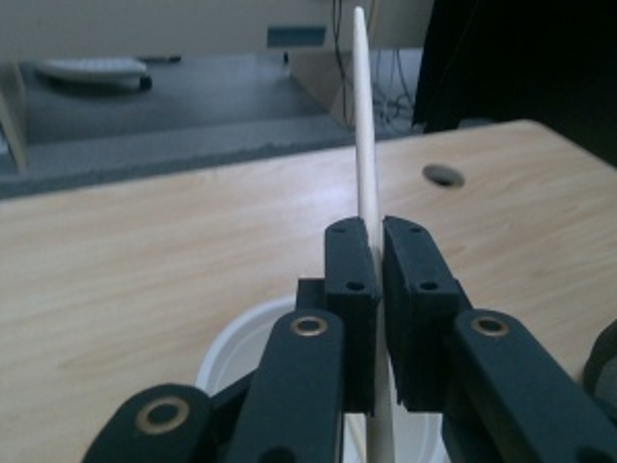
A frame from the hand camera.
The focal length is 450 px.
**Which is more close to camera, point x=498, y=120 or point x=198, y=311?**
Pretty sure it's point x=198, y=311.

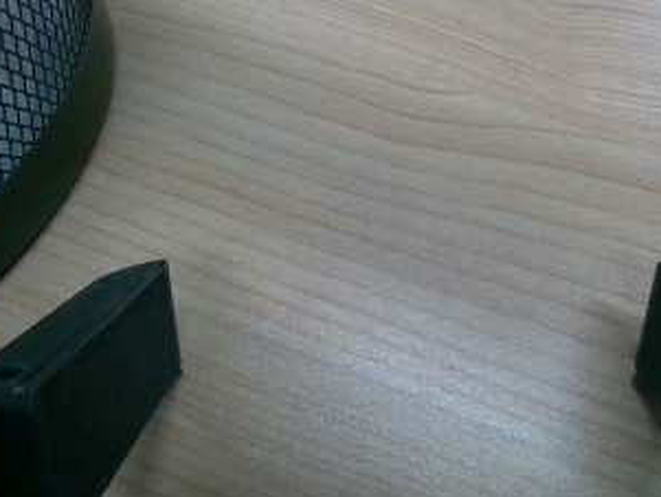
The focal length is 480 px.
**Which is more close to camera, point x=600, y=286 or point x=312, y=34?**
Pretty sure it's point x=600, y=286.

